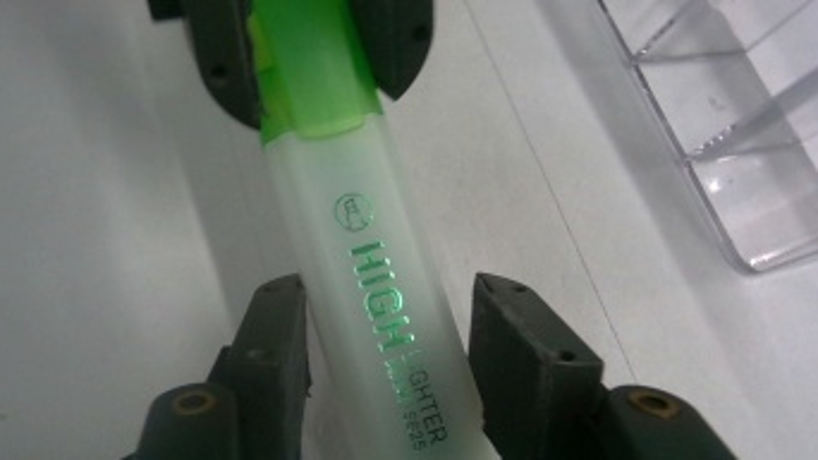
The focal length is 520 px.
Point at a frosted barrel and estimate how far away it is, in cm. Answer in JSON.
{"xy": [376, 324], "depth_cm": 9.4}
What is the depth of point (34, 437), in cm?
11.0
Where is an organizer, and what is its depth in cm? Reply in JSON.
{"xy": [747, 132], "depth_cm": 18.6}
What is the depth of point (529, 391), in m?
0.071
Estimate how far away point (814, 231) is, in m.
0.179
